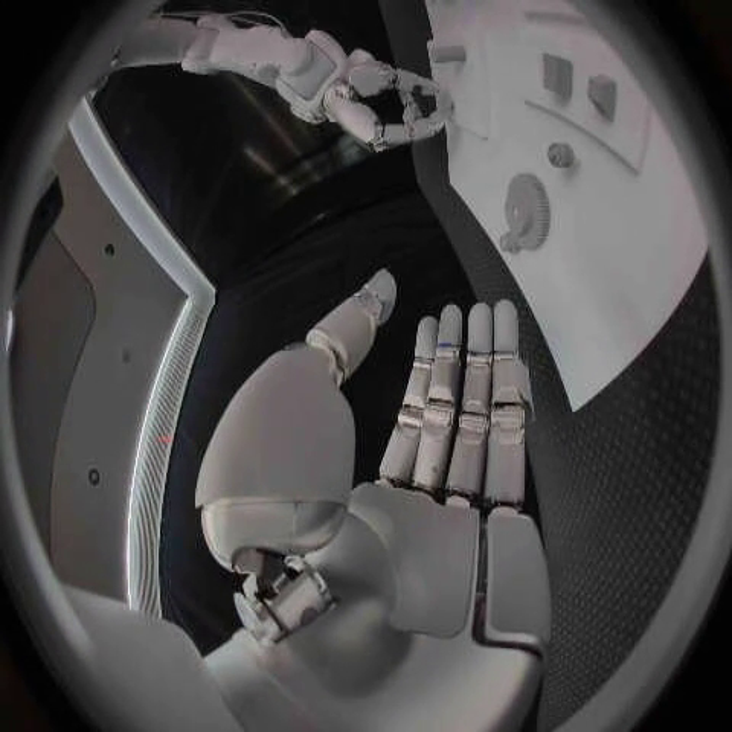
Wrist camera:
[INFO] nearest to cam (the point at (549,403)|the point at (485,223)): The point at (549,403).
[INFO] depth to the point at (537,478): 23.2 cm.
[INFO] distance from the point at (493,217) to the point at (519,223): 9.3 cm.
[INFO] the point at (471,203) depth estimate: 27.4 cm.
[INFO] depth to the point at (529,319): 20.5 cm.
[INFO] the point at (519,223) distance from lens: 15.0 cm.
